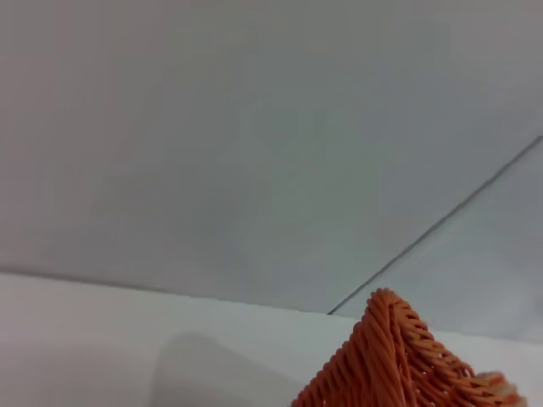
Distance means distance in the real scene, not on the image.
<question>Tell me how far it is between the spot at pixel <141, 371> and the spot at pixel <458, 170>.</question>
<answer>Looks like 25.1 cm.</answer>
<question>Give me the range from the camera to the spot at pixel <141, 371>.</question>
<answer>The camera is 30.7 cm from the spot at pixel <141, 371>.</answer>
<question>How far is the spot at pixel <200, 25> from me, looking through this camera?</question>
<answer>Maybe 21.4 cm.</answer>
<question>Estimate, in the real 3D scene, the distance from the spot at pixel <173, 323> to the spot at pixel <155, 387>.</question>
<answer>5.1 cm</answer>
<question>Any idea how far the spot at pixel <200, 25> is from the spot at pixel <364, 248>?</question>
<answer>approx 24.5 cm</answer>
